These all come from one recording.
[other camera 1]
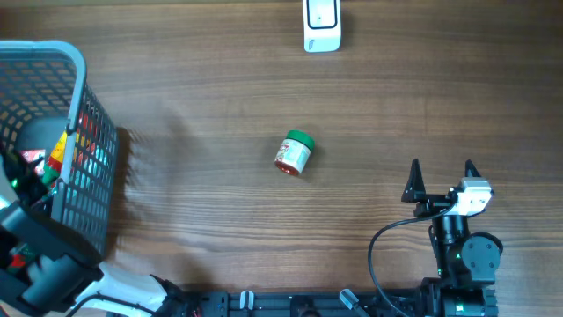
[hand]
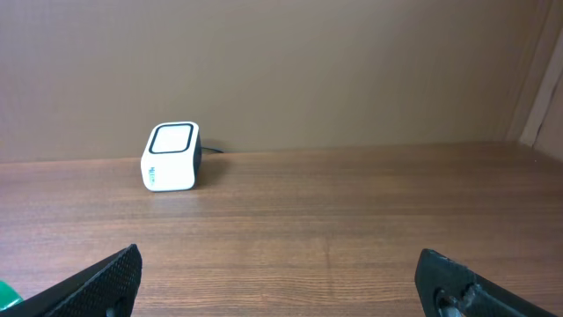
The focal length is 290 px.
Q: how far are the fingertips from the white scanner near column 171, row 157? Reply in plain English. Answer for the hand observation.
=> roughly 42.8 cm
